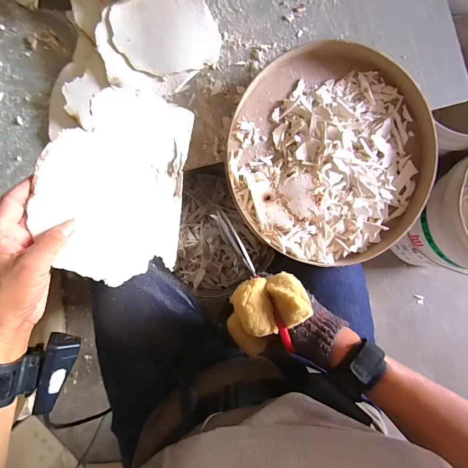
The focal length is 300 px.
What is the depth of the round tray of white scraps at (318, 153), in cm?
44.0
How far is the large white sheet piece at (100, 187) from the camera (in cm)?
31.1
